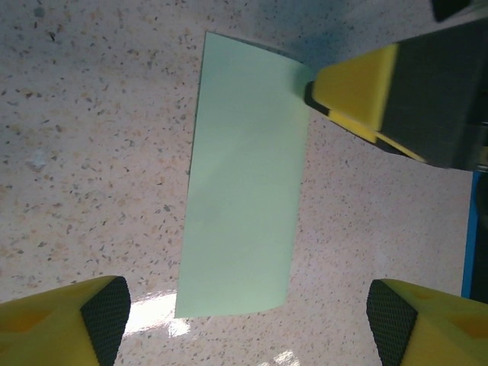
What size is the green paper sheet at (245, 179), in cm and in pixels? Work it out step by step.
Real size ≈ 20.0 cm
Edge pixels: (230, 313), (260, 49)
Size in the image = √((260 - 230)² + (313 - 49)²) = 266 px
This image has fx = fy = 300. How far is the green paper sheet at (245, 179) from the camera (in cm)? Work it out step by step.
Distance = focal length × real size / size in the image = 300 × 20.0 / 266 = 22.6 cm
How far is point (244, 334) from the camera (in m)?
0.235
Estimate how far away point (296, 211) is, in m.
0.259
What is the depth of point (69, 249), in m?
0.156
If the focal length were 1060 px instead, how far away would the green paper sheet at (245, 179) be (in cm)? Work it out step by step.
Distance = focal length × real size / size in the image = 1060 × 20.0 / 266 = 79.7 cm
